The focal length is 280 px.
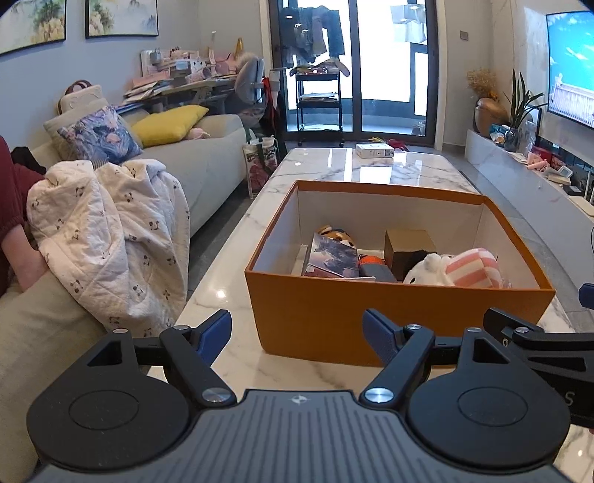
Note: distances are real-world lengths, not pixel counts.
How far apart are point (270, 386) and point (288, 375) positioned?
0.076 feet

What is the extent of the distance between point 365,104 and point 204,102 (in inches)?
68.63

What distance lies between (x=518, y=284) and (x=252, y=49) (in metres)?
2.938

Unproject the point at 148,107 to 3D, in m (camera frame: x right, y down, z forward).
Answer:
(-1.073, -1.008, 1.575)

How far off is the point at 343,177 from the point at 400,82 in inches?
97.91

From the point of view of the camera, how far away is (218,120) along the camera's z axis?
1464 mm

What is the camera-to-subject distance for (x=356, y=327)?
235 mm

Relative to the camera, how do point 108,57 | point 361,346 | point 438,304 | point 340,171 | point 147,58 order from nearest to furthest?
1. point 438,304
2. point 361,346
3. point 340,171
4. point 108,57
5. point 147,58

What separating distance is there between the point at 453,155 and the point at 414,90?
2.699ft

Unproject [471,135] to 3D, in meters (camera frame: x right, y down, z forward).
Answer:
(1.599, -1.052, 2.057)

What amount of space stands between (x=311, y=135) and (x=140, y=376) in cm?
278.9

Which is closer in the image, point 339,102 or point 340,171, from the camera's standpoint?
point 340,171

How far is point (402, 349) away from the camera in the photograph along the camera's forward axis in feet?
0.264

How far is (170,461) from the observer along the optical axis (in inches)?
1.44

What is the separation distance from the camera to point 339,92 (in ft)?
7.515

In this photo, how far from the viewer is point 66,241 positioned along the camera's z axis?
51.9cm

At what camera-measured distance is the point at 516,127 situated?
140.9 centimetres

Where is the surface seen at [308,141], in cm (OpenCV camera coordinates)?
(9.3, -107.2, 262.8)

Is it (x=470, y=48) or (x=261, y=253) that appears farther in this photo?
(x=470, y=48)

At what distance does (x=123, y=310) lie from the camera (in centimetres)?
55.6

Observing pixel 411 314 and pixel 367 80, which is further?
pixel 367 80

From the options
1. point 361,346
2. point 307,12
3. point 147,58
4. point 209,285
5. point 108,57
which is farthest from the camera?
point 307,12

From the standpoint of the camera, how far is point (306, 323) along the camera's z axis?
244 mm
